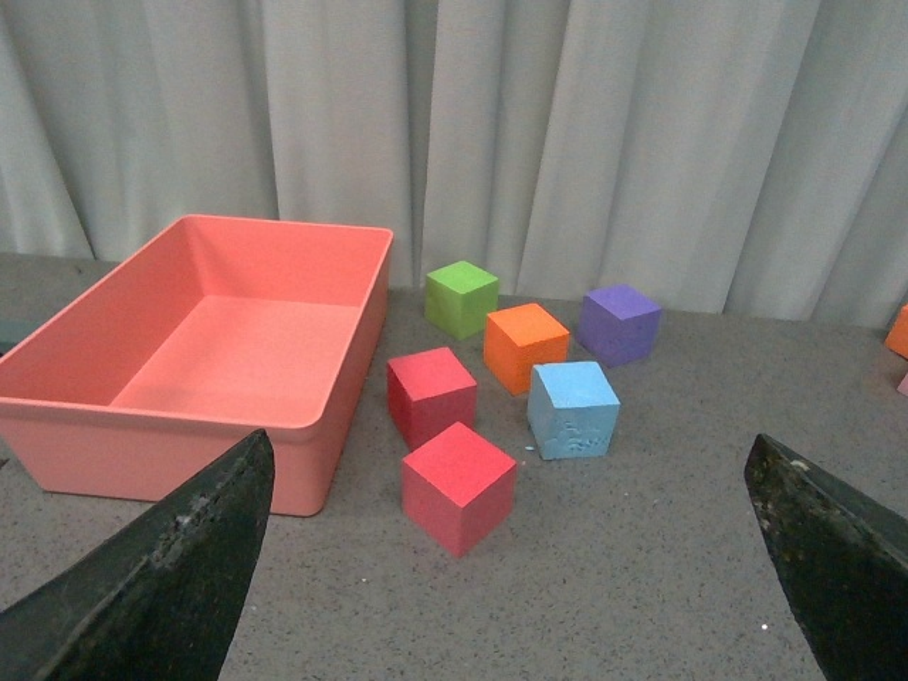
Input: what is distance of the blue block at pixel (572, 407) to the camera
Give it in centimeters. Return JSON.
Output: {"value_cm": 45.8}
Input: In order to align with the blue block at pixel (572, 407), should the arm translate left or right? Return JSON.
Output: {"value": "right"}
